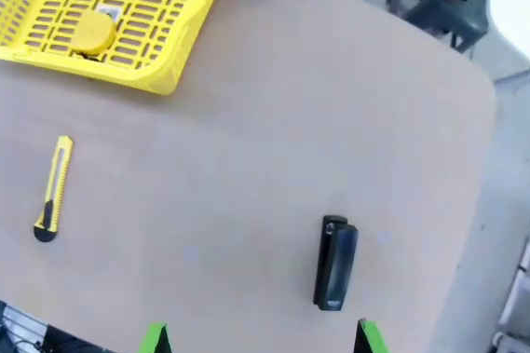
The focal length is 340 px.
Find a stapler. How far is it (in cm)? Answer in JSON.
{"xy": [334, 263], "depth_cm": 38.7}
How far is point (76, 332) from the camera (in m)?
0.420
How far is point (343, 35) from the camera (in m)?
0.404
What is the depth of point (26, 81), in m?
0.373
